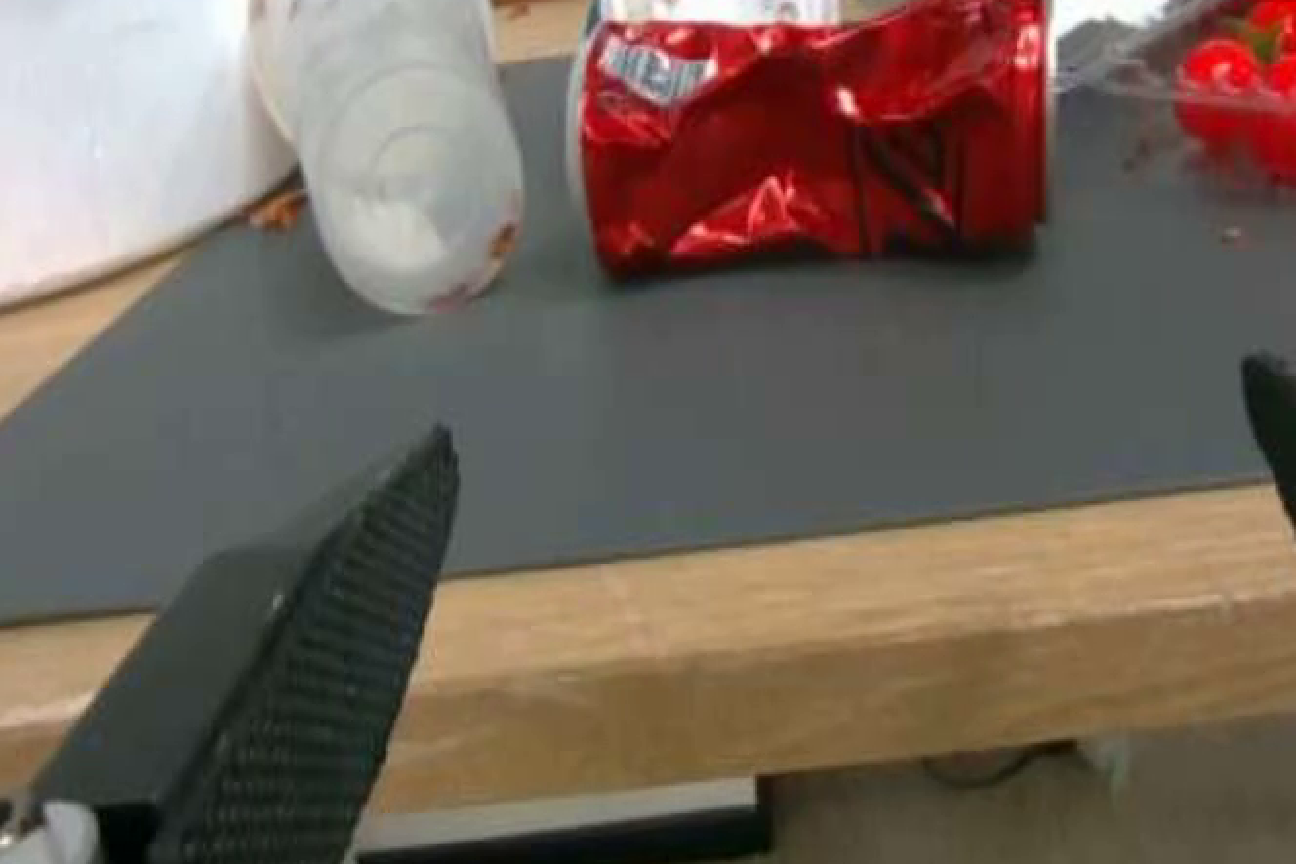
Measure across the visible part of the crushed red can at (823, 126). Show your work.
Actual span ~ 12.8 cm
Edge pixels: (569, 142), (1047, 112)
Span in pixels = sqrt((1047 - 569)**2 + (142 - 112)**2) = 479 px
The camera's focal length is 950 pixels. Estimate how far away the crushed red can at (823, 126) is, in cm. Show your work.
Distance from the camera = focal length * actual span / span in pixels = 950 * 12.8 / 479 = 25.4 cm
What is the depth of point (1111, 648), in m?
0.16
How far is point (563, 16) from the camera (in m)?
0.67
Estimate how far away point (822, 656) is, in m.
0.16
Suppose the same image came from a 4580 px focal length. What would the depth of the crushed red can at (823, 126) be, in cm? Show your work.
Distance from the camera = focal length * actual span / span in pixels = 4580 * 12.8 / 479 = 122.4 cm
